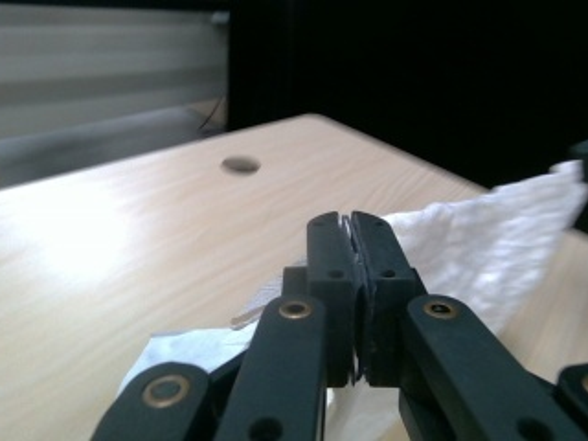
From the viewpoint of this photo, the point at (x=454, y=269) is 189 millimeters away.
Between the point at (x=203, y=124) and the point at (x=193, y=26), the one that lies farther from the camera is the point at (x=203, y=124).
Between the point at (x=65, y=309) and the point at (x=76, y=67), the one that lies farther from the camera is the point at (x=76, y=67).
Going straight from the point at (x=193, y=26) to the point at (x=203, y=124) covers 593 millimeters.
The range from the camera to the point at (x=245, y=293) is 338 millimeters.
